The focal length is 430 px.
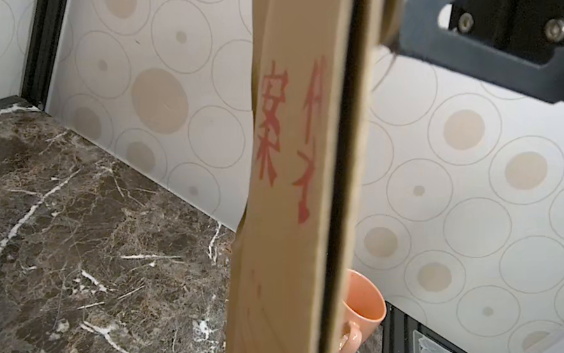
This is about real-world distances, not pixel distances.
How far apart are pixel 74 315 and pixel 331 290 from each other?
1.595 ft

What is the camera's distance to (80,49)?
76.7 cm

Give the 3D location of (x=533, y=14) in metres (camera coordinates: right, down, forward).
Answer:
(0.085, -0.051, 0.146)

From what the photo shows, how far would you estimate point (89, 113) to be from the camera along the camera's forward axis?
805 mm

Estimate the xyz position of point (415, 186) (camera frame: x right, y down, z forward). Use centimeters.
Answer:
(21.9, 1.8, 69.3)

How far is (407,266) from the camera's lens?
0.742 metres

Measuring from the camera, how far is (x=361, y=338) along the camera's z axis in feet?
1.828

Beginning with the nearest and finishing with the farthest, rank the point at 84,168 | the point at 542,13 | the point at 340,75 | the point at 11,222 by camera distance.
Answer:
1. the point at 340,75
2. the point at 542,13
3. the point at 11,222
4. the point at 84,168

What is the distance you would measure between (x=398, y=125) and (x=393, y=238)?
18.8cm

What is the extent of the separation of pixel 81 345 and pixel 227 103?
0.414m

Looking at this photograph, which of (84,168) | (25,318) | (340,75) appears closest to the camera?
(340,75)

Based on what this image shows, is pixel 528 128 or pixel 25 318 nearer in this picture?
pixel 25 318

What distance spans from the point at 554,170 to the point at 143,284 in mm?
609

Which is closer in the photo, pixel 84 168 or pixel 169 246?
pixel 169 246

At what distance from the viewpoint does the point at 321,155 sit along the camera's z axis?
66 millimetres

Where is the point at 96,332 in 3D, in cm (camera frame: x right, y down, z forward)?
(-20.3, 16.2, 46.6)

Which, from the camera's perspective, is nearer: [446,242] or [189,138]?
[446,242]

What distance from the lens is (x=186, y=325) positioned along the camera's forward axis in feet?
1.731

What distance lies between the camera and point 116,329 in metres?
0.480

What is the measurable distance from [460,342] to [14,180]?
76.9 centimetres

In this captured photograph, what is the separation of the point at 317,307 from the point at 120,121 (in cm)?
79.2

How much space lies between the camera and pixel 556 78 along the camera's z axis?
0.149m

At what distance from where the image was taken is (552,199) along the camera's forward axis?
0.641 meters
